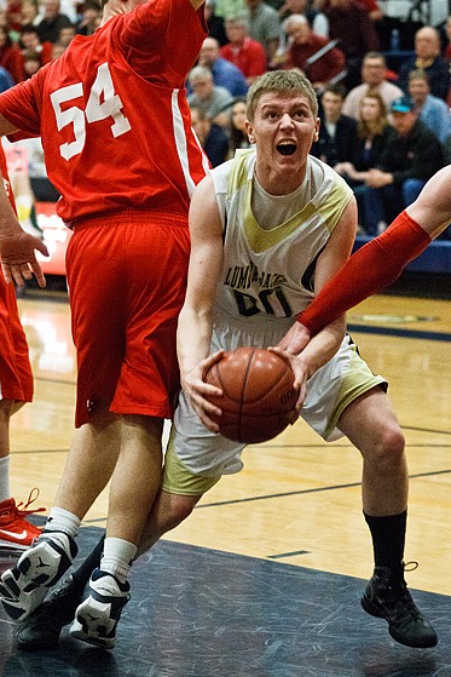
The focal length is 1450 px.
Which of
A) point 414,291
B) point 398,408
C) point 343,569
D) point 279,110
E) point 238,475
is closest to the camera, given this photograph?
point 279,110

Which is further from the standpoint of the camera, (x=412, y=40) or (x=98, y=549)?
(x=412, y=40)

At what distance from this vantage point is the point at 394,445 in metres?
3.97

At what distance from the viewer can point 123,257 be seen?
4088mm

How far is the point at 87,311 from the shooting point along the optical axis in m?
4.15

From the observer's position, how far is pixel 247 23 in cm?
1618

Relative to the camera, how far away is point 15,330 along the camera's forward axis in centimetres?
537

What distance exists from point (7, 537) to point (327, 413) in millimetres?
1624

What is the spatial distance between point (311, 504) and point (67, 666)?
2142 mm

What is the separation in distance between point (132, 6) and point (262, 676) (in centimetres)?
201

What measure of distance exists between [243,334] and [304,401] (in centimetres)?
57

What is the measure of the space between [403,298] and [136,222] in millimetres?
9705

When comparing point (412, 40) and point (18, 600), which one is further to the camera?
point (412, 40)

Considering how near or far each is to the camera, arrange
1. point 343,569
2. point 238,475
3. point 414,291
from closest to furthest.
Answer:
point 343,569
point 238,475
point 414,291

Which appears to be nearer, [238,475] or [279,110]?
[279,110]

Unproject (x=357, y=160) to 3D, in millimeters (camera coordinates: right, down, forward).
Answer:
(1242, -1674, 13681)

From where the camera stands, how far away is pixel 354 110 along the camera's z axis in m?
14.1

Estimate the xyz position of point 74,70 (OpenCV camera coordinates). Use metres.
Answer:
(-0.44, -0.78, 4.26)

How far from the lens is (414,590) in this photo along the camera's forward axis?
4650 mm

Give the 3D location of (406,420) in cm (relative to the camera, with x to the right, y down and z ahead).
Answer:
(97, 44, 771)

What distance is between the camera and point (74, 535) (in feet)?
13.5

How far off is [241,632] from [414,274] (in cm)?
982

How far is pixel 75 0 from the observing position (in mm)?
18515
